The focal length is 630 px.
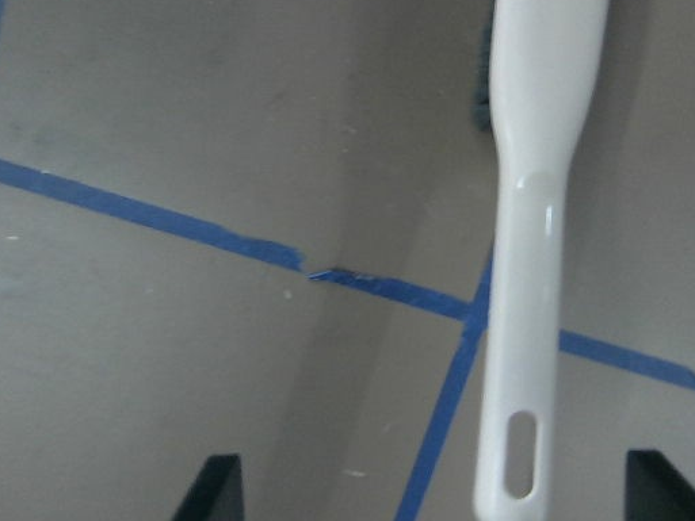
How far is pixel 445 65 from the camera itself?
26.1 cm

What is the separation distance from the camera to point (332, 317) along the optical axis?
28.6cm

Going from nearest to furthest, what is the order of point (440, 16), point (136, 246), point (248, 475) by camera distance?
1. point (440, 16)
2. point (136, 246)
3. point (248, 475)

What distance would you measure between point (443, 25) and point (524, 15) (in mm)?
58

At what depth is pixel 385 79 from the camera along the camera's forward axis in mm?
263

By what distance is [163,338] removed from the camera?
291mm

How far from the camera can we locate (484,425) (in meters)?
0.212

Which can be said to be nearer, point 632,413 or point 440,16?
point 440,16

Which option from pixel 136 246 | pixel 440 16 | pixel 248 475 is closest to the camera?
pixel 440 16

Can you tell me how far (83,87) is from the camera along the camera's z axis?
0.884ft

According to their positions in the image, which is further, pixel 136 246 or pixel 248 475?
pixel 248 475

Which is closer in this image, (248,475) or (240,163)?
(240,163)

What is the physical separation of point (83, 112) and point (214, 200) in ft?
0.216

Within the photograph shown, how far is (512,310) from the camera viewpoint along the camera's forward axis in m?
0.210

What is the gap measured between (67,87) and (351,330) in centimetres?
16.1

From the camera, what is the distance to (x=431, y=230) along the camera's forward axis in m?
0.276

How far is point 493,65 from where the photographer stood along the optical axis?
0.211m

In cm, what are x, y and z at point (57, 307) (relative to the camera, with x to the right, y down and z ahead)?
(-12.9, 2.1, 28.9)

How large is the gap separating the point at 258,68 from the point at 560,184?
0.442 feet

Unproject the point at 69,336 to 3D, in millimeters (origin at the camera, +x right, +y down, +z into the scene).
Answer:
(-125, 34, 292)

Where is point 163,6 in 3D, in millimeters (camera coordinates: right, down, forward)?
(-76, -106, 261)

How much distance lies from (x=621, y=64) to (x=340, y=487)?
0.755 feet

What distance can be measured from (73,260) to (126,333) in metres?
0.040
